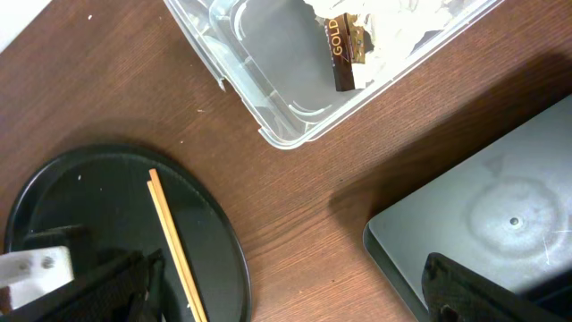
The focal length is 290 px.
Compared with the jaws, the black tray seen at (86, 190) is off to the left.
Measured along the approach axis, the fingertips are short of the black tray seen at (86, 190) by 26.0 centimeters.
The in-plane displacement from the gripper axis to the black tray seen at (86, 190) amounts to 26.6 centimeters to the left and 12.7 centimeters down.
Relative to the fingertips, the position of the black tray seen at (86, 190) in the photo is higher.
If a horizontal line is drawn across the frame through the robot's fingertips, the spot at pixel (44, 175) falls above it.
